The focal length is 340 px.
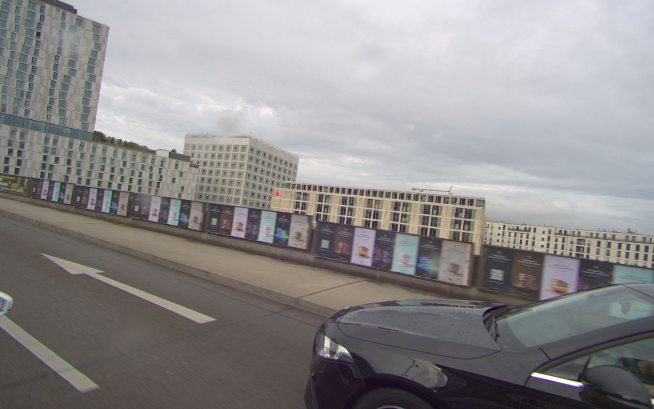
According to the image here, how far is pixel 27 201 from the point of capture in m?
16.3

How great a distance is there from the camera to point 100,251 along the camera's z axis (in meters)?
7.76

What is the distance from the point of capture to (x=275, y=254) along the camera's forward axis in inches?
366

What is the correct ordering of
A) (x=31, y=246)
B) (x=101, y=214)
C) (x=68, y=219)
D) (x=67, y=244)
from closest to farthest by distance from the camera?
(x=31, y=246) → (x=67, y=244) → (x=68, y=219) → (x=101, y=214)

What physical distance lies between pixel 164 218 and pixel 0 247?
15.9 feet

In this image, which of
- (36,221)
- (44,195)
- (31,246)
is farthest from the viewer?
(44,195)

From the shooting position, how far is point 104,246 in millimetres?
8425

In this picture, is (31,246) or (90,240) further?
(90,240)

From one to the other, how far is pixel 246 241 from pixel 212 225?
1.40m

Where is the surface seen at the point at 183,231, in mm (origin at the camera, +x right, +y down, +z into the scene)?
(-4806, 559, 11113)

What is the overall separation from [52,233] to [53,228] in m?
0.73

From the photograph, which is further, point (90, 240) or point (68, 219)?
point (68, 219)

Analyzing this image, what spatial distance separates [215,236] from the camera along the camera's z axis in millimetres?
10430

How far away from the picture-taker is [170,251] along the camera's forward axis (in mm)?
8146

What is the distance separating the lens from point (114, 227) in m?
11.4

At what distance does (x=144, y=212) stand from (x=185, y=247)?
163 inches

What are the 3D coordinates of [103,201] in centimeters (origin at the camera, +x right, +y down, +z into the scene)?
(-890, -46, 1326)

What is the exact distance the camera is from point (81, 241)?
28.3ft

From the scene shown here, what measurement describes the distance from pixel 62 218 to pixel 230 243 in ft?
21.9

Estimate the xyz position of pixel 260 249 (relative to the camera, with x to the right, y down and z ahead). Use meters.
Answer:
(-1.93, 0.99, 9.58)

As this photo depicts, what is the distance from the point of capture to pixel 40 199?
621 inches

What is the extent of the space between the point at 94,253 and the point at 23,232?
3116 millimetres

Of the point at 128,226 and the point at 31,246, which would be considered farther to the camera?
the point at 128,226
